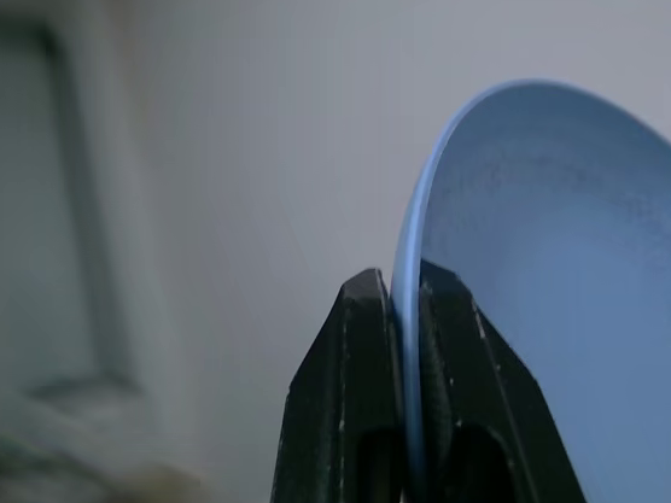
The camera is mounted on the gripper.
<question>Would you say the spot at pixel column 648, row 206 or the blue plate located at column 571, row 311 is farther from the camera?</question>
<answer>It's the spot at pixel column 648, row 206.</answer>
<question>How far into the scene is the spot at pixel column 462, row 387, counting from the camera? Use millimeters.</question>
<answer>Its depth is about 64 mm.</answer>
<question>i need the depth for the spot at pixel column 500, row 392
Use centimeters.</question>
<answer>6.3 cm from the camera.</answer>
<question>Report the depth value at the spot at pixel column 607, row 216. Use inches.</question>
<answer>It's roughly 6.5 in from the lens.</answer>
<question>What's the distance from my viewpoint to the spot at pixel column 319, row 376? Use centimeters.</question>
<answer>Around 6.4 cm.</answer>
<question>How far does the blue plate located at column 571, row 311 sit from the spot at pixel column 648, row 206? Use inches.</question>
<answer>I get 2.6 in.</answer>
